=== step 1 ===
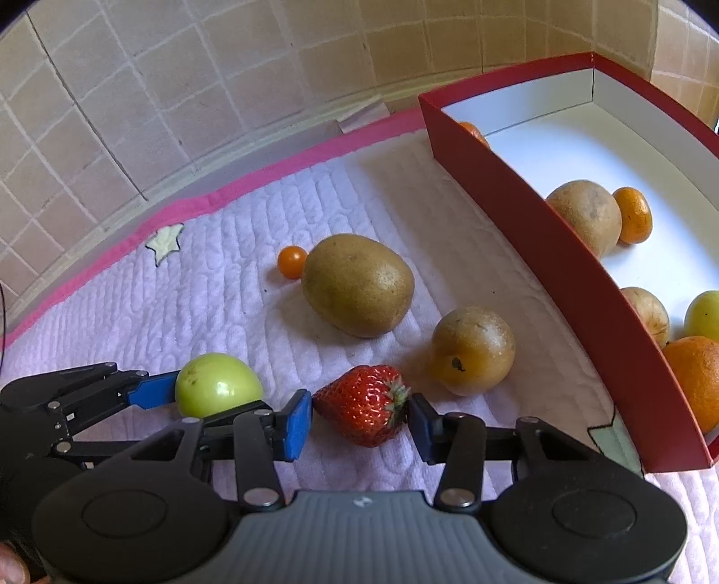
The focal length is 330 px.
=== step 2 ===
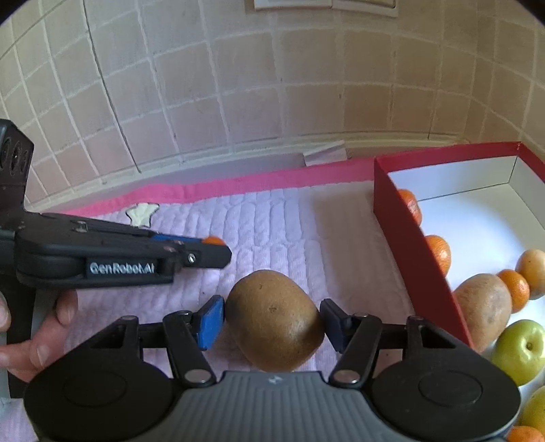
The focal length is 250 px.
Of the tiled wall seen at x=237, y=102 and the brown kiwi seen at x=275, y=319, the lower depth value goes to the brown kiwi.
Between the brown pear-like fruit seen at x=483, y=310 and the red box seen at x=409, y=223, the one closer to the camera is the brown pear-like fruit.
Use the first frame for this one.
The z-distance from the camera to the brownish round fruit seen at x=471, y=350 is 0.150 m.
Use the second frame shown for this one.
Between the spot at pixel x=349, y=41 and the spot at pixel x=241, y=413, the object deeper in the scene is the spot at pixel x=349, y=41.
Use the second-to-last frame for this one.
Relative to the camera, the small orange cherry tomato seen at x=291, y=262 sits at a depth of 0.228 m.
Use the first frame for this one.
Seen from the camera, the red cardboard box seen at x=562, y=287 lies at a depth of 0.167 m.
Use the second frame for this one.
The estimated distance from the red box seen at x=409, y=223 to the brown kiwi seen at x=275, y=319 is 0.118 m.
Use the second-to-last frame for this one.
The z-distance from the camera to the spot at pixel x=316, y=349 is 0.205 m.
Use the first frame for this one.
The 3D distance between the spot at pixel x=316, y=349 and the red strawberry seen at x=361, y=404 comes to 0.083 m.
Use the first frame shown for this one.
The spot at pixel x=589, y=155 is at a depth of 0.224 m.
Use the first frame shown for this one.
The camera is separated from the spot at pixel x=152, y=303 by 0.259 m.
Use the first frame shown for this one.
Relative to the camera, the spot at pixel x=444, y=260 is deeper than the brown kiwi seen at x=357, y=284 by 0.045 m.
